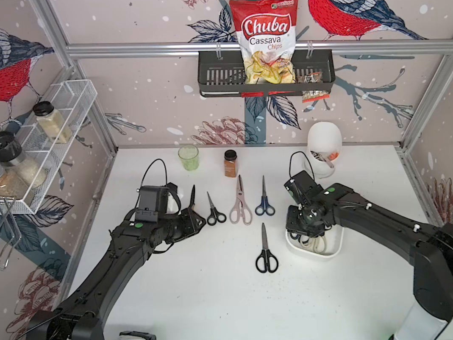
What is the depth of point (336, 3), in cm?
88.3
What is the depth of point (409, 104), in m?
1.175
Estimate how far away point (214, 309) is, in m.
0.841
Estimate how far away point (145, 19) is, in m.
0.905
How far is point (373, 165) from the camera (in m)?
1.181
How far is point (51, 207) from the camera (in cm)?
90.6
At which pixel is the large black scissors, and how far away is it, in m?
(266, 262), 0.915 m
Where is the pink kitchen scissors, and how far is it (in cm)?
(241, 210), 103.8 cm
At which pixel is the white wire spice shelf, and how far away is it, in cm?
(20, 187), 64.8 cm
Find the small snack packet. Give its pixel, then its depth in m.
(308, 95), 0.914 m
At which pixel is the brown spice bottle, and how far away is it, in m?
(230, 169), 1.100 m
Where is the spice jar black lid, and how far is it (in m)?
(48, 116), 0.740 m
